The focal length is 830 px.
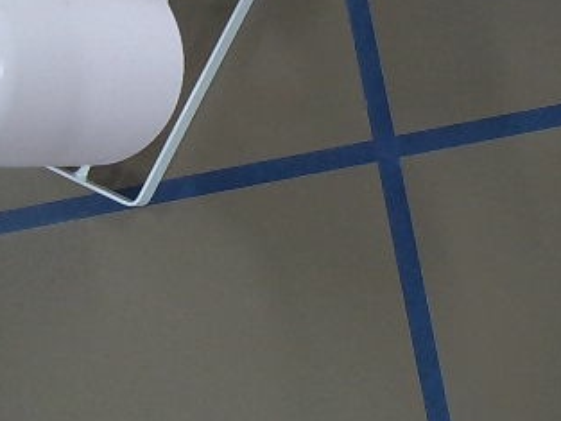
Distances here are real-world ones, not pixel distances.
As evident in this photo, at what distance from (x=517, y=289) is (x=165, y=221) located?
0.524 feet

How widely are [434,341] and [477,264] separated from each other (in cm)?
3.9

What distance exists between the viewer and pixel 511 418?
0.360 meters

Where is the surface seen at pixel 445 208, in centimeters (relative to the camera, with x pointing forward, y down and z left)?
(36.6, -0.1, -7.3)

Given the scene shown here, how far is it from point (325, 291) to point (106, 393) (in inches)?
4.22

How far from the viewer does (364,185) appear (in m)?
0.372

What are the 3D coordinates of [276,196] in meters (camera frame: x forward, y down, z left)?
(0.378, -0.006, 0.001)

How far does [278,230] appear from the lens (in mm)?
377

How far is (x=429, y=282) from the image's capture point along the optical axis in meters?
0.366

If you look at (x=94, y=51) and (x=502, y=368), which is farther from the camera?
(x=502, y=368)

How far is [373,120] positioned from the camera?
1.219 ft

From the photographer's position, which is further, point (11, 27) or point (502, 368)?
point (502, 368)

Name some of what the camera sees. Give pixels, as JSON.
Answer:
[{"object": "wire rack", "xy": [244, 2]}]

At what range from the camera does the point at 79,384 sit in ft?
1.279

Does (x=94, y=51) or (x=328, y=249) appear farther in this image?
(x=328, y=249)

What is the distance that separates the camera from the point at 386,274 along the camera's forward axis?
0.370m

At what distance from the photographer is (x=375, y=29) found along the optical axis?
0.372 metres

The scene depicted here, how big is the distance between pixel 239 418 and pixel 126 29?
18.9 cm
